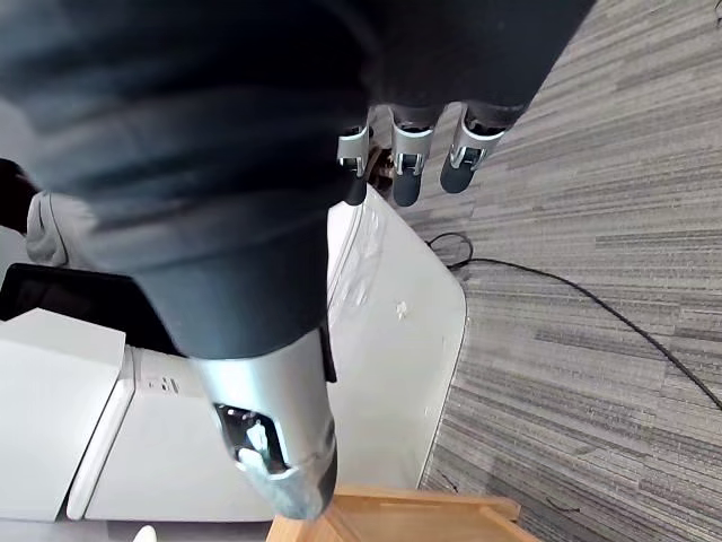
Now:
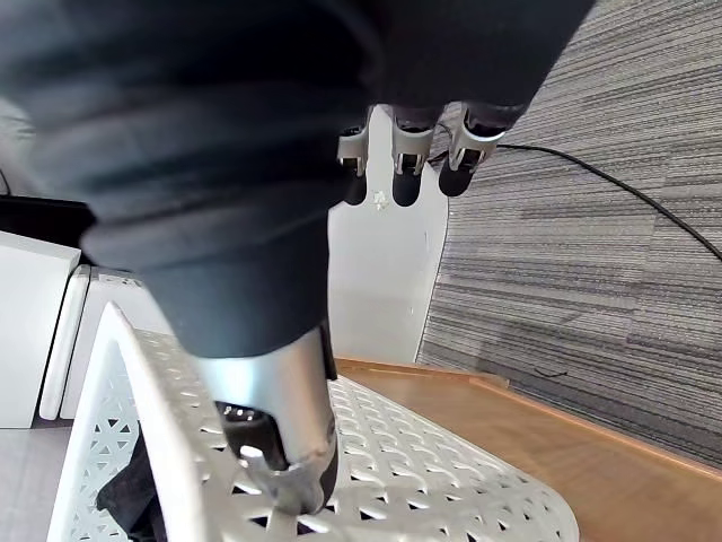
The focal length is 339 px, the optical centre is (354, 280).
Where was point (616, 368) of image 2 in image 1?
[629, 514]
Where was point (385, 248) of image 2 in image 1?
[404, 354]
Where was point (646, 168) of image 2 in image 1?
[657, 315]
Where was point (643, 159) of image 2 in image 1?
[653, 305]
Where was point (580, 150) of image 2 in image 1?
[592, 285]
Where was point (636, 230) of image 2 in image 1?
[648, 374]
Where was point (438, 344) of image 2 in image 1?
[449, 451]
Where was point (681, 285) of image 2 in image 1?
[693, 438]
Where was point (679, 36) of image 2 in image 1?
[687, 197]
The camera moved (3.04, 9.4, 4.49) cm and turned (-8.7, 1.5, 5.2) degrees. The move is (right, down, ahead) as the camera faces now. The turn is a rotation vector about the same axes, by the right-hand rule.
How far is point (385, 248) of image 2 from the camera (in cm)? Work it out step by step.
Match in image 1: (404, 354)
Lens distortion: small
Without the rotation = (404, 354) rotated by (8.7, -1.5, -5.2) degrees = (398, 297)
Shift in y = 297 − 248 = 49 px
Pixels from centre = 297 − 280 = 17 px
Depth = (focal length × move down − pixels from centre × move ahead) / shift = (339 × 9.4 − 17 × 4.49) / 49 = (3186.6 − 76.33) / 49 = 3110.27 / 49 = 63.5 cm
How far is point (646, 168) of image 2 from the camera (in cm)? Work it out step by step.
Match in image 1: (657, 315)
Lens distortion: small
Without the rotation = (657, 315) rotated by (8.7, -1.5, -5.2) degrees = (642, 237)
Shift in y = 237 − 168 = 69 px
Pixels from centre = 237 − 280 = -43 px
Depth = (focal length × move down − pixels from centre × move ahead) / shift = (339 × 9.4 − (-43) × 4.49) / 69 = (3186.6 − (-193.07)) / 69 = 3379.67 / 69 = 49.0 cm
